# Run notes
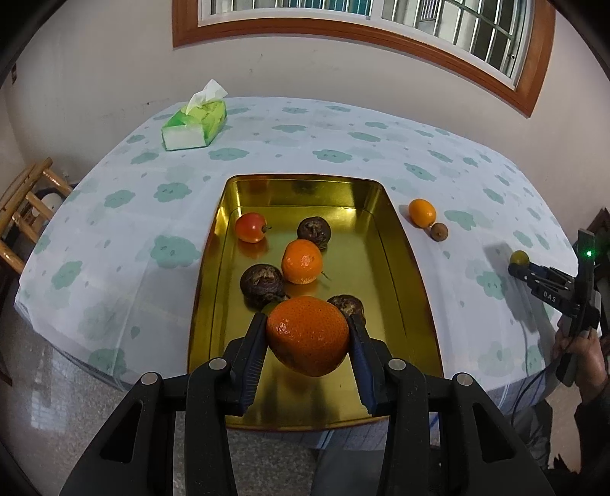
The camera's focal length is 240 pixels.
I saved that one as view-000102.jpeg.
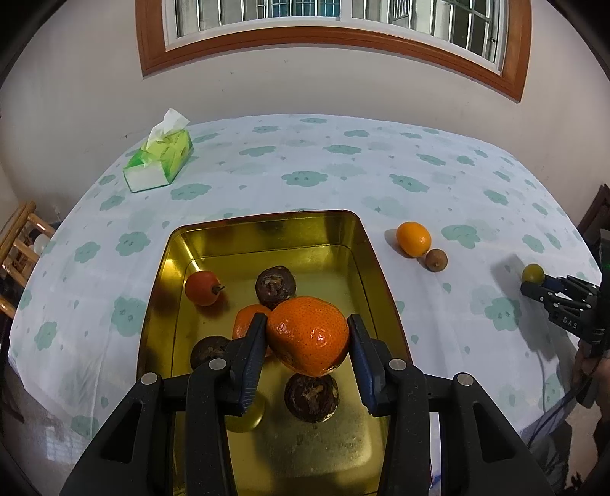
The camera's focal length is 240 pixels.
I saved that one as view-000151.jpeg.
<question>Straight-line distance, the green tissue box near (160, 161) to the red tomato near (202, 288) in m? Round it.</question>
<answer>around 0.26 m</answer>
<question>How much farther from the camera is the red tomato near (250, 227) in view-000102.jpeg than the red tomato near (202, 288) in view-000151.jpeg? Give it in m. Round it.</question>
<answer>0.04 m</answer>
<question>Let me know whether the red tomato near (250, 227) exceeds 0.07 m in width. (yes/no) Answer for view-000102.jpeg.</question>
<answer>no</answer>
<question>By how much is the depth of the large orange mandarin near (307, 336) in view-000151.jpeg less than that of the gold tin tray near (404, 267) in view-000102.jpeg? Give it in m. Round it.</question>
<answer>0.11 m</answer>
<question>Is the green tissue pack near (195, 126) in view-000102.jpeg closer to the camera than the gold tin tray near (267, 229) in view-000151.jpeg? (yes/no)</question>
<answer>no</answer>
